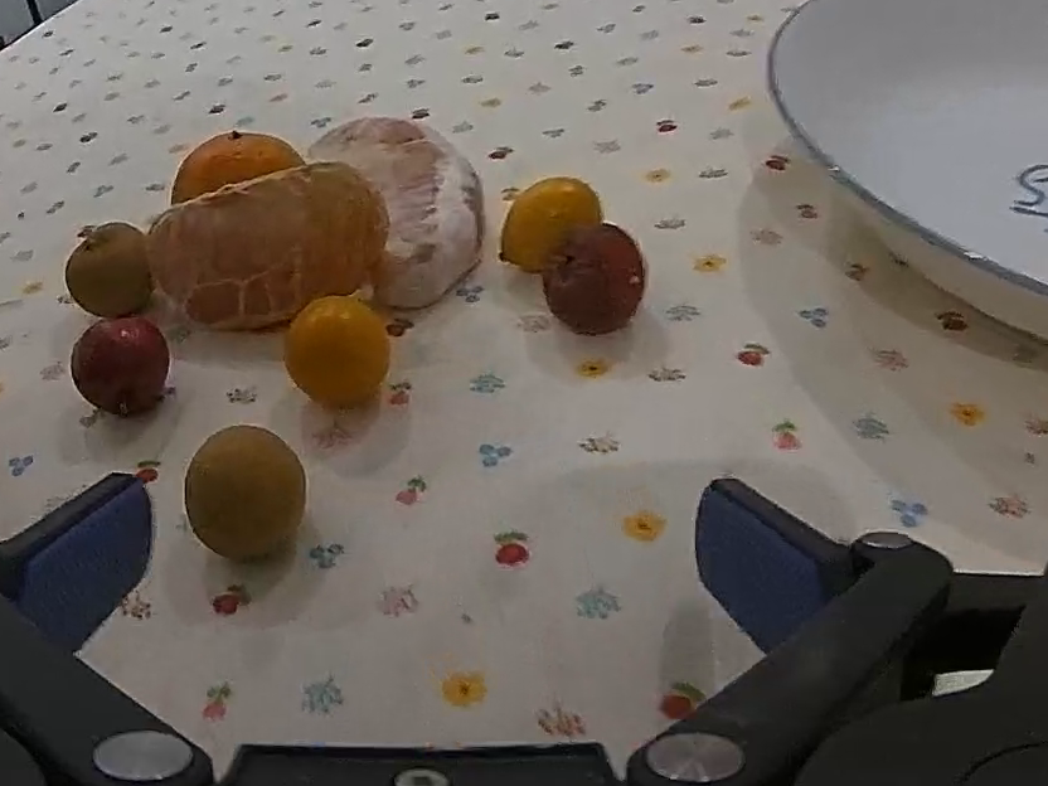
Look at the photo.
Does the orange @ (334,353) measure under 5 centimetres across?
yes
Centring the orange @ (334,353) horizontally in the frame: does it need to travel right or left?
right
